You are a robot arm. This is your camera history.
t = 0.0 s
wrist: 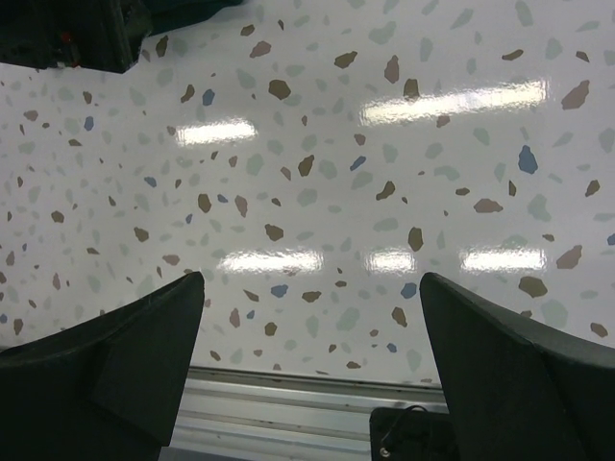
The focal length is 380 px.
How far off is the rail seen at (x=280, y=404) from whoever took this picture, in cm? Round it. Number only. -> 39
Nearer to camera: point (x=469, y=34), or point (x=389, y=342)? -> point (x=469, y=34)
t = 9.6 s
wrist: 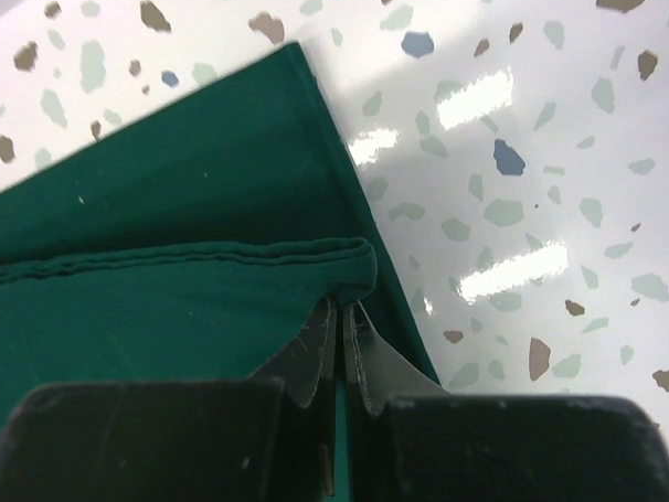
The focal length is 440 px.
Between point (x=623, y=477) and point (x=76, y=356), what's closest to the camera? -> point (x=623, y=477)
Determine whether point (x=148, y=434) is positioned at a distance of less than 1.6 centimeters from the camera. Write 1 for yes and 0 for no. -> 0
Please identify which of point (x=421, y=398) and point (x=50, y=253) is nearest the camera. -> point (x=421, y=398)
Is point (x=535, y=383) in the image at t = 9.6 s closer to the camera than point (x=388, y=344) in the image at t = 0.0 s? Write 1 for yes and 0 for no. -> 1
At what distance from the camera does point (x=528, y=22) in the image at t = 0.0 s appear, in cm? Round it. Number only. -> 27
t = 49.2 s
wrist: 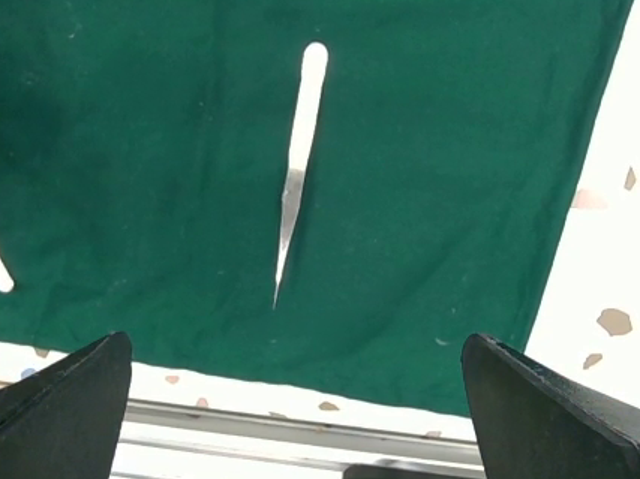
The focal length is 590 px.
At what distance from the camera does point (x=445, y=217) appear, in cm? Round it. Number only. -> 31
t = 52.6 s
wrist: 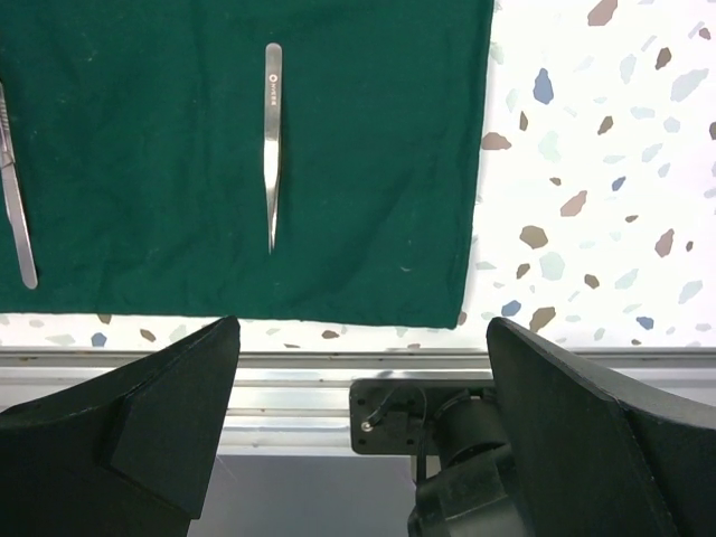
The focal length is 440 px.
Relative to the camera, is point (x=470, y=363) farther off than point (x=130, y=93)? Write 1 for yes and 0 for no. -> 1
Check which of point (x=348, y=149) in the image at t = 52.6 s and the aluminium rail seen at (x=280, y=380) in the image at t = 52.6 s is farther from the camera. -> aluminium rail seen at (x=280, y=380) in the image at t = 52.6 s
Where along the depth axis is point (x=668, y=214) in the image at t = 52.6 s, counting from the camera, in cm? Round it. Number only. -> 31
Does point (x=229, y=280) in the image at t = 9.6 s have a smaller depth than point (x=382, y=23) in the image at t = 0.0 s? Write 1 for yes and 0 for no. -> 1
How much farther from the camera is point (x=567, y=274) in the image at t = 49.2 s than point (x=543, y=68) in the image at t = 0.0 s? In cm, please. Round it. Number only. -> 5
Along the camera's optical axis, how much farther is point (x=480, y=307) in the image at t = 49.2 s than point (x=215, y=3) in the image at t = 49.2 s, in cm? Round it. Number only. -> 4
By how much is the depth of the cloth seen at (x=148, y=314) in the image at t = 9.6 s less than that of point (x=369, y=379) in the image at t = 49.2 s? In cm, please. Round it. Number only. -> 7
